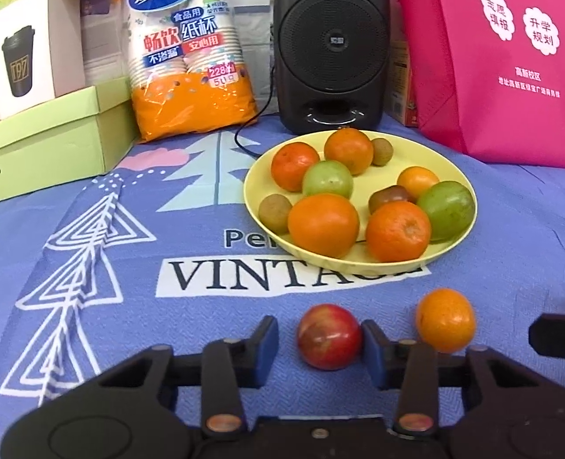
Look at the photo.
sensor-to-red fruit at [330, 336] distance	13.2 cm
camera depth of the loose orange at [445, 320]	13.8 cm
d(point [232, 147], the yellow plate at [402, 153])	17.6 cm
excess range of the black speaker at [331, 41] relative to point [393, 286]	11.5 cm
